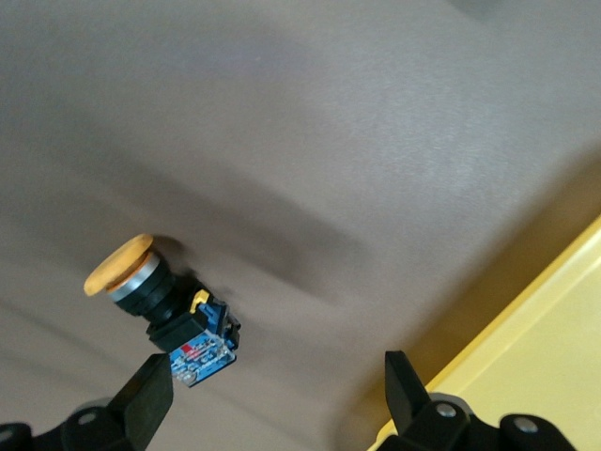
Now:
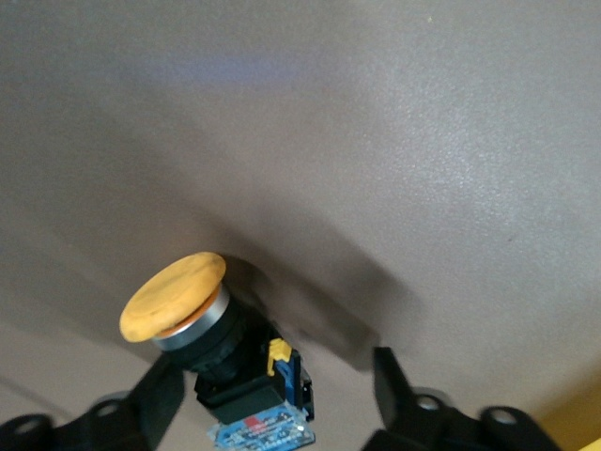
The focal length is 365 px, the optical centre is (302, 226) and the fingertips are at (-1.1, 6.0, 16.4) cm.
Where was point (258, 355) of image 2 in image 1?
[186, 301]
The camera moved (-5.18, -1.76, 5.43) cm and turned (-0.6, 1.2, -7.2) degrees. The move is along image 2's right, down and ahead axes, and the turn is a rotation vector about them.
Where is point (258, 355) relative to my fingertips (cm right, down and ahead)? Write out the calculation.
Same point in image 1: (186, 301)
Lens distortion: small
Corrected for the turn = (186, 301) rotated by (0.6, -1.2, 7.2) degrees = (169, 282)
Parallax in x = 169 - 258 = -89 px
Pixels from centre = 169 - 302 = -133 px
Depth = (focal length * move right - pixels from centre * move ahead) / parallax = (365 * (-5.18) - (-133) * 5.43) / (-89) = (-1890.7 - (-722.19)) / (-89) = -1168.51 / (-89) = 13.1 cm
Right of the camera = (x - centre x) * depth / focal length = (258 - 302) * 13.1 / 365 = -1.6 cm
Down from the camera = (y - centre y) * depth / focal length = (355 - 226) * 13.1 / 365 = 4.6 cm
Offset = (right, down, depth) - fingertips = (-1.6, 4.6, 13.1) - (-1.1, 6.0, 16.4) = (-0.5, -1.4, -3.3) cm
Would closing now pinch that exact spot? maybe
